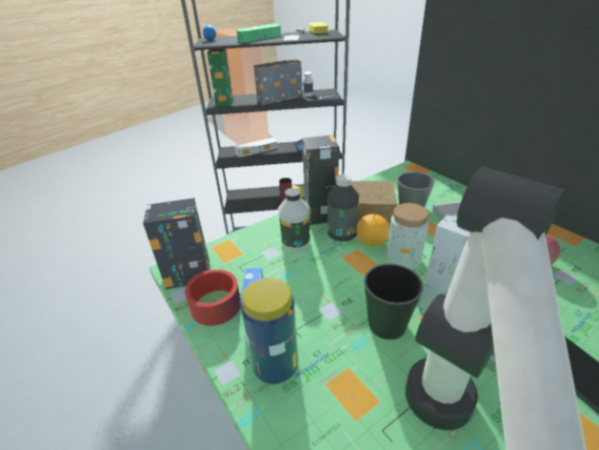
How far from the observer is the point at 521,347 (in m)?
0.295

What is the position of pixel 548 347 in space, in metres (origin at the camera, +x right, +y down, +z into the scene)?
(0.193, 0.095, 0.289)

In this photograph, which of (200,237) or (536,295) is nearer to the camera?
(536,295)

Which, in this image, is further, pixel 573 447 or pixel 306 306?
pixel 306 306

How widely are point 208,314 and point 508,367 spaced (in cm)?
45.3

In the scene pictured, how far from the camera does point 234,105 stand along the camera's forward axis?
1.596 meters

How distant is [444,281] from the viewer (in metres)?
0.576

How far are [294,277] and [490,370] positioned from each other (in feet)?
1.173

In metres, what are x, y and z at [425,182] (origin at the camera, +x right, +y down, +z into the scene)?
(0.300, -0.101, 0.888)

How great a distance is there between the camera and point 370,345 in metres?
0.590

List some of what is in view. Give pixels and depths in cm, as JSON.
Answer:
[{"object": "bottle", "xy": [294, 222], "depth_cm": 73.9}, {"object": "box", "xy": [319, 173], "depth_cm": 79.1}, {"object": "jar", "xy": [270, 329], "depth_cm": 46.7}]

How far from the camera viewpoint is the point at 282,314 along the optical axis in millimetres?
465

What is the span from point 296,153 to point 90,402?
1.289 metres

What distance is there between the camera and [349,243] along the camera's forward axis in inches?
31.62

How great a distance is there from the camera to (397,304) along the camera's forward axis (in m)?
0.531

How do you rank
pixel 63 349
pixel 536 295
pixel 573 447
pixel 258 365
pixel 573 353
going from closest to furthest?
pixel 573 447
pixel 536 295
pixel 258 365
pixel 573 353
pixel 63 349

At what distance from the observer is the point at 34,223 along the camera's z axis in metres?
2.276

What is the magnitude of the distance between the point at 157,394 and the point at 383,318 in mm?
1101
